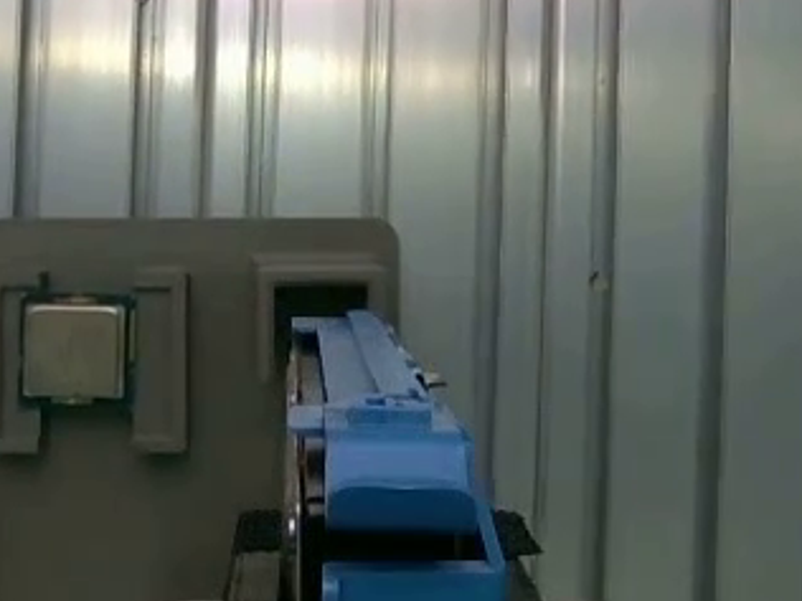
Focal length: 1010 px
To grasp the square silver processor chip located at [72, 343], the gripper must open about 3.2 centimetres.
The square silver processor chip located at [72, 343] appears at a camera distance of 32.3 centimetres.
